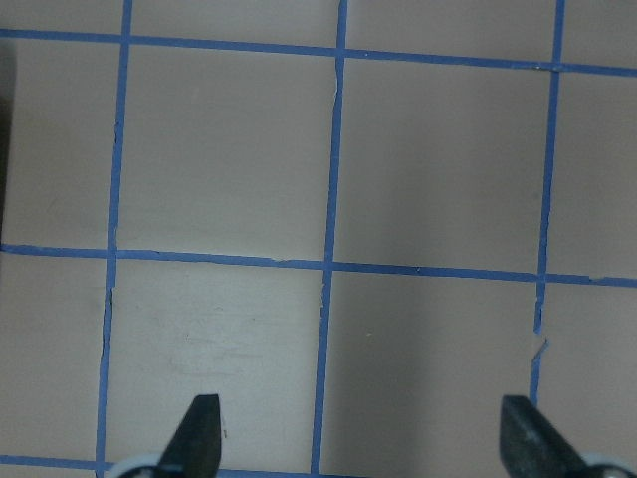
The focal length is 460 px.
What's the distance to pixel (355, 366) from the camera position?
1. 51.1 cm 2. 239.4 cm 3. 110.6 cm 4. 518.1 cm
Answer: 1. 51.1 cm
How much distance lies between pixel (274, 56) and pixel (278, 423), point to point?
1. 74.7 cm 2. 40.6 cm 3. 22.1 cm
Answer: 2. 40.6 cm
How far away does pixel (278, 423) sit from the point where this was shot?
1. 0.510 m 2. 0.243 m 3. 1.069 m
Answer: 1. 0.510 m
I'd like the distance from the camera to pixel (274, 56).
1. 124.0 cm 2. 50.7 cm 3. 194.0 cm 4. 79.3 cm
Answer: 2. 50.7 cm
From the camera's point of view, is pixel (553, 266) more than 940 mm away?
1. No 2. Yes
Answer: 1. No
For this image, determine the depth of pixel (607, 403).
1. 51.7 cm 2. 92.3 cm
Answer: 1. 51.7 cm
